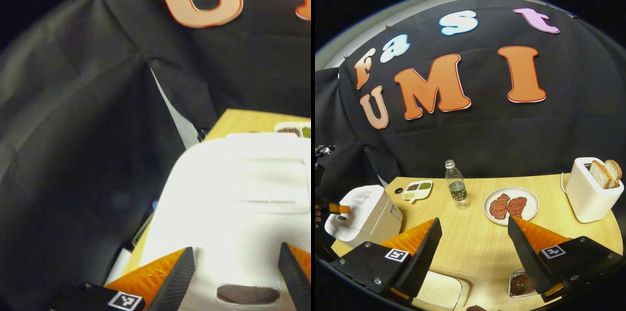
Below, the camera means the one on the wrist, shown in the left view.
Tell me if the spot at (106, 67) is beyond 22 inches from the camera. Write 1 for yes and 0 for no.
1

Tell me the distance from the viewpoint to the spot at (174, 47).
Looks like 29.2 inches.

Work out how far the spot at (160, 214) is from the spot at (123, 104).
I get 27.8 inches.

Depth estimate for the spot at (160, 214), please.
Approximately 9.1 inches.

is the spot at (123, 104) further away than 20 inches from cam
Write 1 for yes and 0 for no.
1

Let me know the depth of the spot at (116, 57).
About 28.5 inches.

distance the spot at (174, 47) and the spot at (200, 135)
approx 24.5 inches

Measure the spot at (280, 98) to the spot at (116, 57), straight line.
27.6 inches or so.

